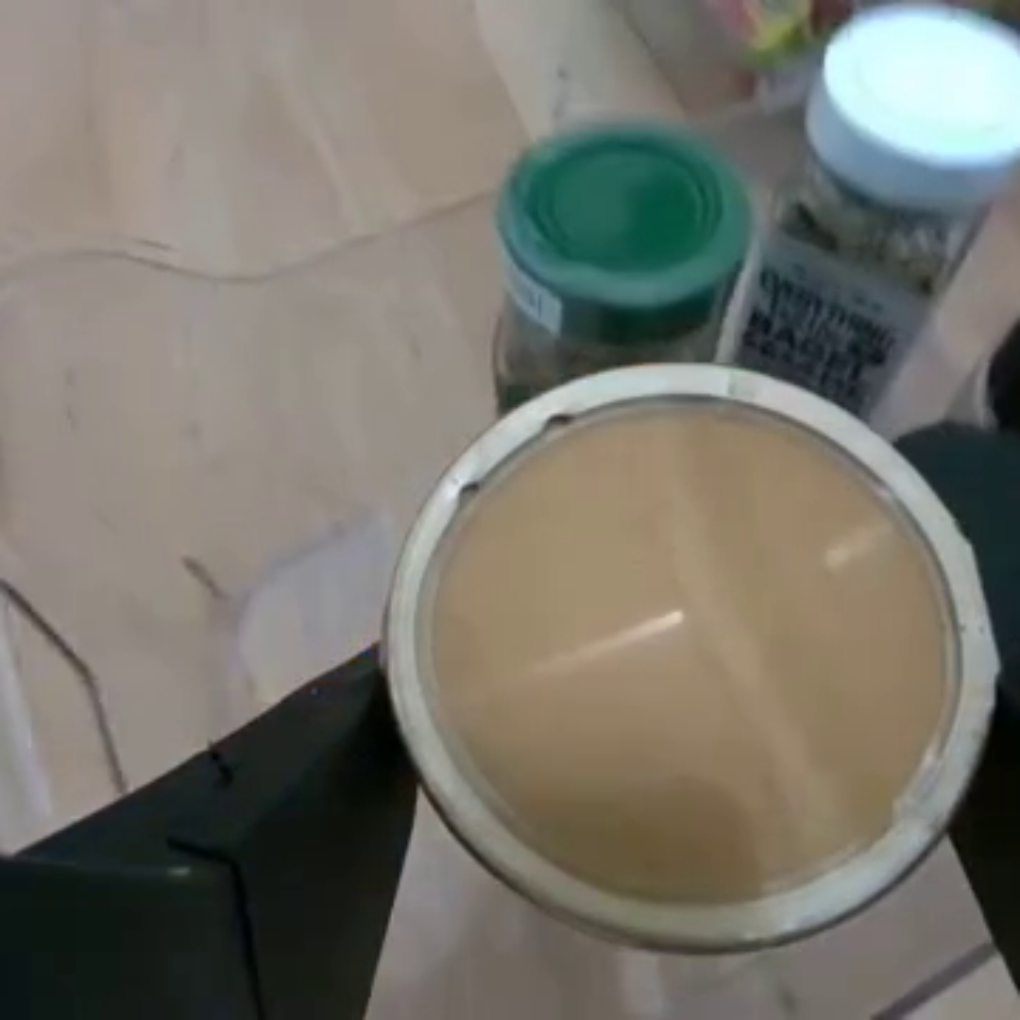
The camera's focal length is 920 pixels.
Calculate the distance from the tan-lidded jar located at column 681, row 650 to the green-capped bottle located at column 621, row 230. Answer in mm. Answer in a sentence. distance from the tan-lidded jar located at column 681, row 650 to the green-capped bottle located at column 621, row 230 is roughly 91mm
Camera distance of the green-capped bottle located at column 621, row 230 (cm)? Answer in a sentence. The range from the camera to the green-capped bottle located at column 621, row 230 is 15.7cm.
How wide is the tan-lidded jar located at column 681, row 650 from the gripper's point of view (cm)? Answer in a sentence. The width of the tan-lidded jar located at column 681, row 650 is 5.9cm.
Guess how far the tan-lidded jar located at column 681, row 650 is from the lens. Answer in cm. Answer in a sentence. In this image, the depth of the tan-lidded jar located at column 681, row 650 is roughly 9.1cm.
